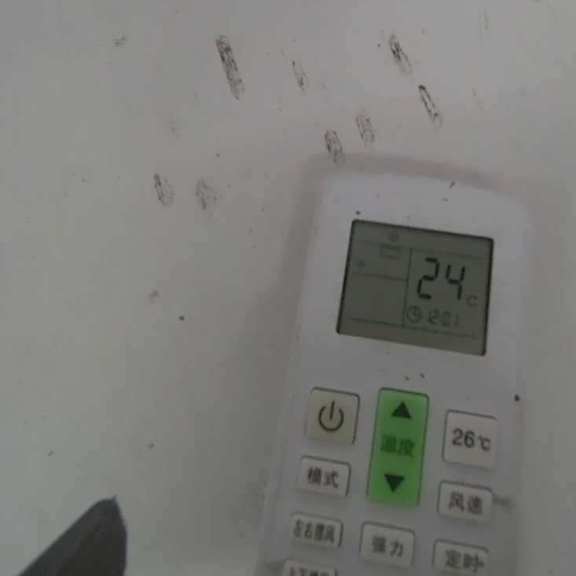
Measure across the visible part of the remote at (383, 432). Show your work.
Physical size ~ 5.4 cm
Endpoints: (278, 423), (523, 446)
Size in pixels = sqrt((523 - 278)**2 + (446 - 423)**2) = 246 px
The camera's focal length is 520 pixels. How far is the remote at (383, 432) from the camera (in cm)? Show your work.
Depth = focal length * physical size / size in pixels = 520 * 5.4 / 246 = 11.4 cm
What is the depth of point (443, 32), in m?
0.164
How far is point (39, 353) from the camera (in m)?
0.146
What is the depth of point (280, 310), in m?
0.143
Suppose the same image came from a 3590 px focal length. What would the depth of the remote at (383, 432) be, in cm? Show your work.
Depth = focal length * physical size / size in pixels = 3590 * 5.4 / 246 = 78.8 cm
